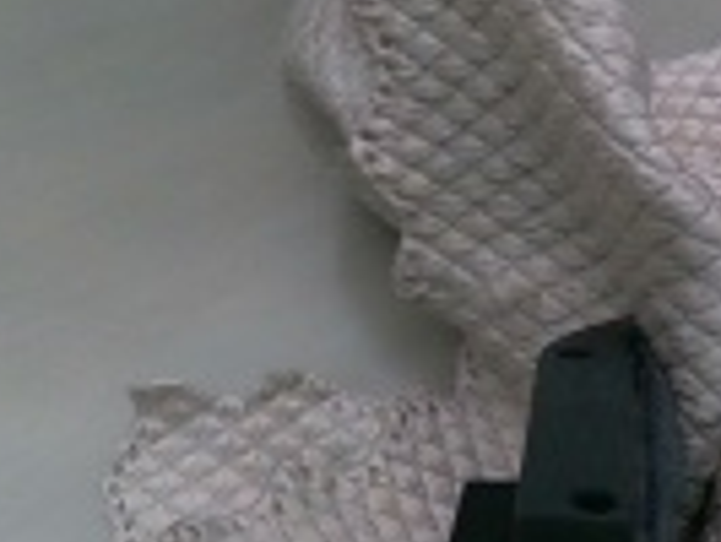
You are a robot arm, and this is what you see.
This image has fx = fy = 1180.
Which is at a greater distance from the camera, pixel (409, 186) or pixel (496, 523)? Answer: Pixel (409, 186)
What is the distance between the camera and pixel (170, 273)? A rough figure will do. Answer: Roughly 13 cm
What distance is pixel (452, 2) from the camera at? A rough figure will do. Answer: Roughly 14 cm
